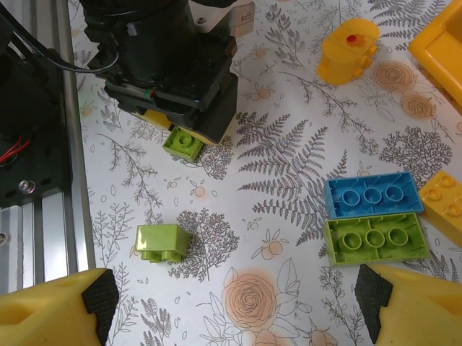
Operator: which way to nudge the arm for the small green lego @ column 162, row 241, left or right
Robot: left
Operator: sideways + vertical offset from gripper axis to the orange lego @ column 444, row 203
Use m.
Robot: 0.155 m to the right, 0.035 m down
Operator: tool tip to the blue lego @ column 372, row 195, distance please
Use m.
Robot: 0.161 m
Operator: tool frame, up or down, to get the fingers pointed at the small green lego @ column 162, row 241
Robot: down
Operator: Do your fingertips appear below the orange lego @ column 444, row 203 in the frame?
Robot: yes
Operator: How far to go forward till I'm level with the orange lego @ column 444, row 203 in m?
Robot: 0.105 m
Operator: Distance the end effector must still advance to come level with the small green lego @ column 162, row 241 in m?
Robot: 0.095 m
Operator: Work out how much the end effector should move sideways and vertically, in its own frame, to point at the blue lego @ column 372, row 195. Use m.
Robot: 0.106 m to the right, 0.035 m down
